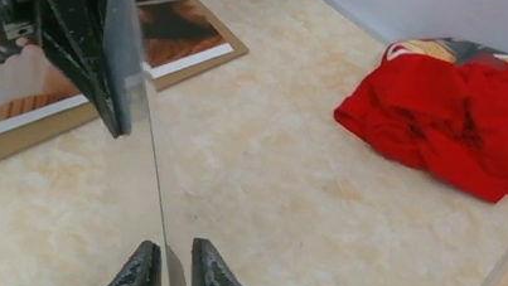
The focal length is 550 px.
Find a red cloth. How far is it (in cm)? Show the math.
Position in the image: (455, 120)
Edges: (442, 179), (449, 62)
Size in the image = √((449 − 442)² + (179 − 62)²) = 117 px
Actual size ≈ 13.9 cm
Depth = focal length × actual size / size in the image = 550 × 13.9 / 117 = 65.3 cm
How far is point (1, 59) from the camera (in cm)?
68.0
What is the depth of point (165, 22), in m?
0.757
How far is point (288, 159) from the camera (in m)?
0.649
